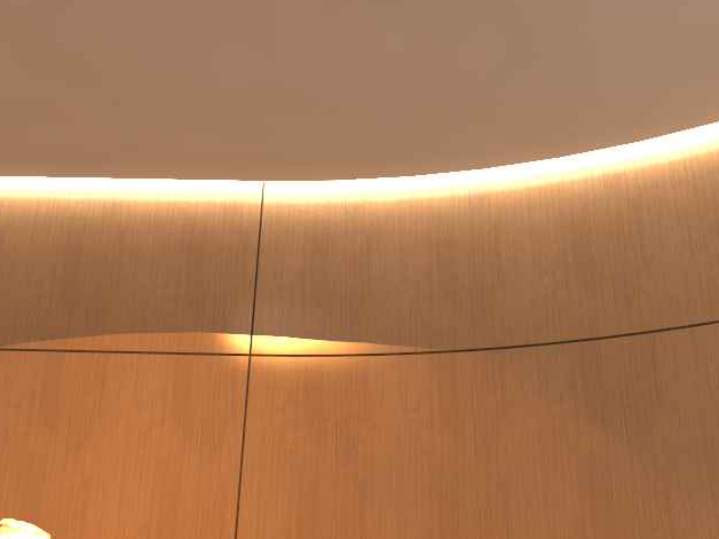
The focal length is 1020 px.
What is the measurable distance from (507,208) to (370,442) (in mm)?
1057

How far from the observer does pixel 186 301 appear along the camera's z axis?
4.01m

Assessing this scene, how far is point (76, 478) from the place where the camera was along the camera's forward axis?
12.2 ft

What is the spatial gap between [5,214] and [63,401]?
34.1 inches

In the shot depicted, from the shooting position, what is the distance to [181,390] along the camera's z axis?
3.86 metres

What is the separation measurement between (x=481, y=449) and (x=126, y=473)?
4.25 ft

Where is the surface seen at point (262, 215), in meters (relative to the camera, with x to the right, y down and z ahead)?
(-0.40, -0.22, 4.17)

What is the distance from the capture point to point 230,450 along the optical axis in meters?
3.77

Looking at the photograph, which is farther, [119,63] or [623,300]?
[623,300]

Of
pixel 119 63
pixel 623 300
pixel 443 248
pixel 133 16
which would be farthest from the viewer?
pixel 443 248

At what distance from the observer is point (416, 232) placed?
405 cm

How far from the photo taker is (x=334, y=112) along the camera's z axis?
3643mm

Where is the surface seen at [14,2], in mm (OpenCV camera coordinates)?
(-1072, -828, 3125)

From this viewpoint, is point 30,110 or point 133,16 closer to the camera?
point 133,16

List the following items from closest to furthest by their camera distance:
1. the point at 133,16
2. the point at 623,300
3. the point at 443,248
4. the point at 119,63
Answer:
the point at 133,16 → the point at 119,63 → the point at 623,300 → the point at 443,248

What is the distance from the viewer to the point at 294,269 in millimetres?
4058

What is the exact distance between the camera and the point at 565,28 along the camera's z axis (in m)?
3.16

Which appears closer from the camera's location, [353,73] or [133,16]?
[133,16]

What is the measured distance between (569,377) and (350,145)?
118cm

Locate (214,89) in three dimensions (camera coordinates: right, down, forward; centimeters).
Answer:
(-51, -63, 353)

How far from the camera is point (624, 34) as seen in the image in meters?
3.19

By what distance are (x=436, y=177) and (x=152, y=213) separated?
1177mm

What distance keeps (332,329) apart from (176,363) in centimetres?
61
